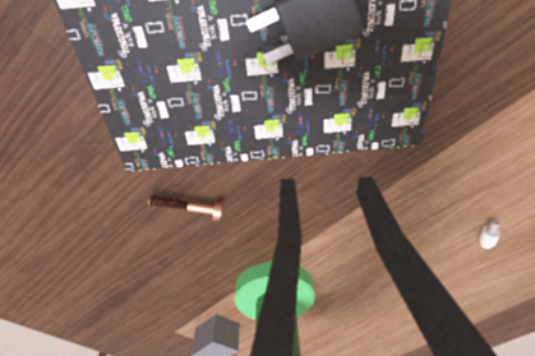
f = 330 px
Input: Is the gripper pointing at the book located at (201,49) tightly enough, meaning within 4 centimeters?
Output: nope
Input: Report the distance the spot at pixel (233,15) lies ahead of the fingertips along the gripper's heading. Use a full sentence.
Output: Only counting the approach direction, the spot at pixel (233,15) is forward of the fingertip plane by 11.2 centimeters.
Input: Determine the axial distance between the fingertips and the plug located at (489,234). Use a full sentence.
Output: Along the tool axis, the plug located at (489,234) sits beyond the tool tip by 12.7 centimeters.
